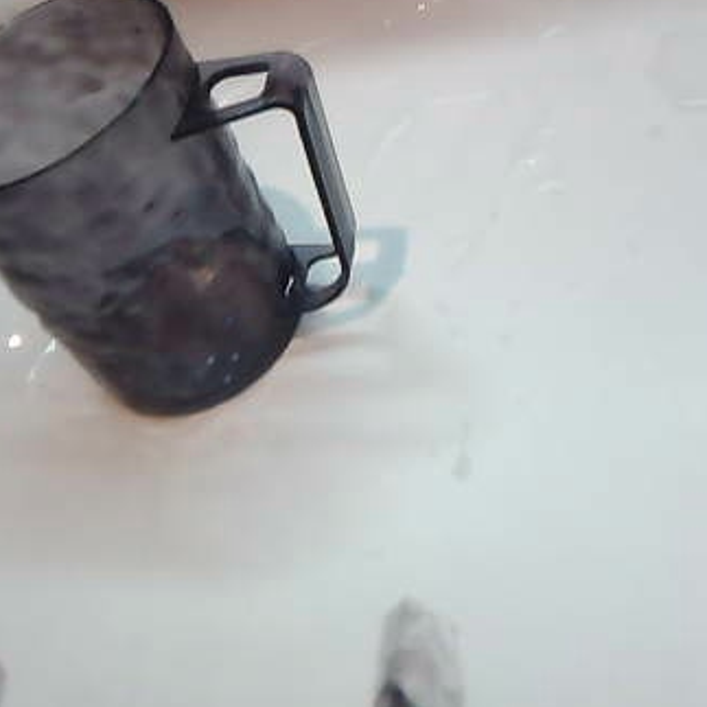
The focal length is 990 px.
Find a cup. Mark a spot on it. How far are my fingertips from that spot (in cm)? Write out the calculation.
Where the fingertips would meet: pixel (177, 701), depth ≈ 9.6 cm
Cup: pixel (95, 209), depth ≈ 23.5 cm
Forward = object depth - fingertip depth = 23.5 - 9.6 = 13.9 cm
Right of the fingertips ≈ -3.3 cm
Down from the fingertips ≈ -6.2 cm
Straight-line distance = √(forward² + right² + down²) = √(13.9² + (-3.3)² + (-6.2)²) = 15.6 cm
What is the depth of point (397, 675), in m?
0.22
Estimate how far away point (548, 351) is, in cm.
25.8
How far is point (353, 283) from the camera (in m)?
0.30
